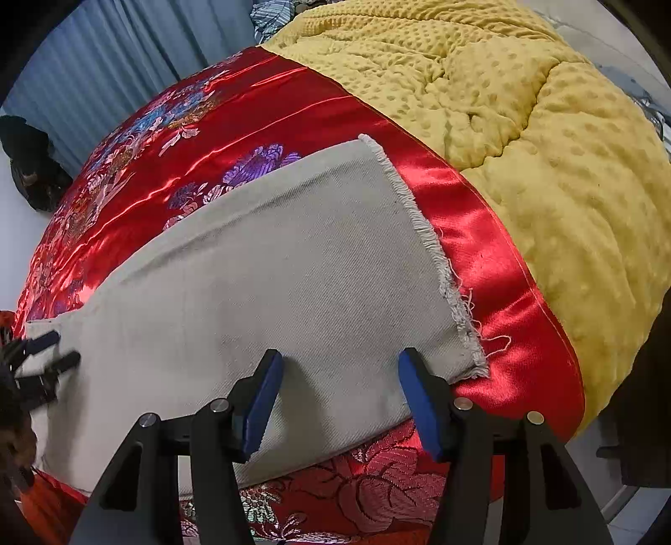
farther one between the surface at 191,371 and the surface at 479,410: The surface at 191,371
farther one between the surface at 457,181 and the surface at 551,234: The surface at 457,181
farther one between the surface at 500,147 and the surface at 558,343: The surface at 500,147
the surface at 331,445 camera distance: 10.1 centimeters
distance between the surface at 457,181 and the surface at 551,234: 6.8 centimeters
